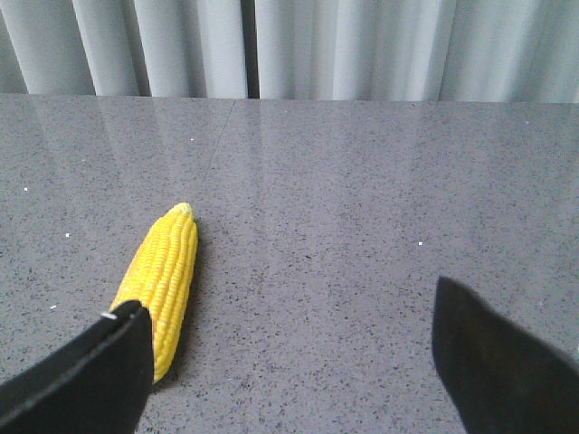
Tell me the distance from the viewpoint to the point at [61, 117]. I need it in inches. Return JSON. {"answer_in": 25.3}
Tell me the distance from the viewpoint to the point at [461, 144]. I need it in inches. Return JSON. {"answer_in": 22.5}
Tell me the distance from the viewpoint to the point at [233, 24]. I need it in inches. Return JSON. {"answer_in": 25.3}
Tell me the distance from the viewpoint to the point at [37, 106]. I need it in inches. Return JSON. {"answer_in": 26.6}
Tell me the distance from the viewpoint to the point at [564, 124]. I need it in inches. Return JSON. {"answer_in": 24.1}
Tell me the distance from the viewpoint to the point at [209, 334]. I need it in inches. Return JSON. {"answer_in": 13.1}
